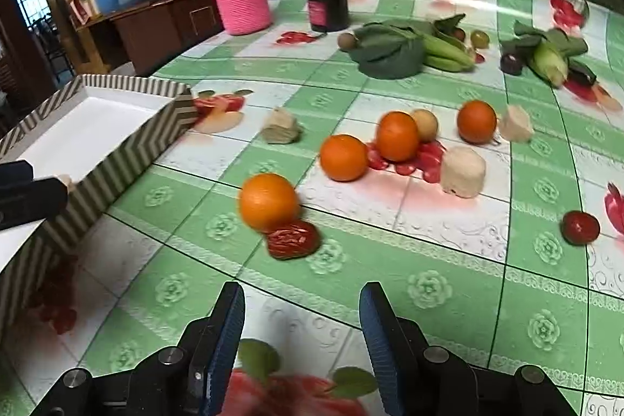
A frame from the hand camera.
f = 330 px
Would the beige chunk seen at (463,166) be in the half of this photo touching the neighbouring image if the neighbour went on the right?
[A] no
[B] yes
B

Which side should I shove the beige chunk from, right or left, so it slides out of the frame across the closer side edge?
[A] left
[B] right
A

